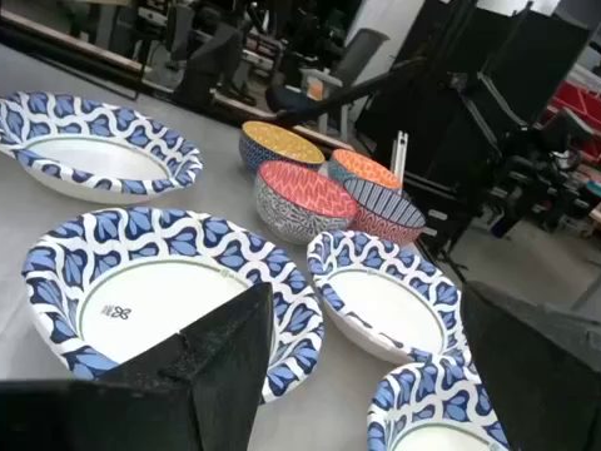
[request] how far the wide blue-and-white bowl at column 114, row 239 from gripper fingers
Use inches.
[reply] 9.6
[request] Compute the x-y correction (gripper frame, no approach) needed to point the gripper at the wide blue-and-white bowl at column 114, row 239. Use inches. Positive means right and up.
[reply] [-6.5, -2.0]
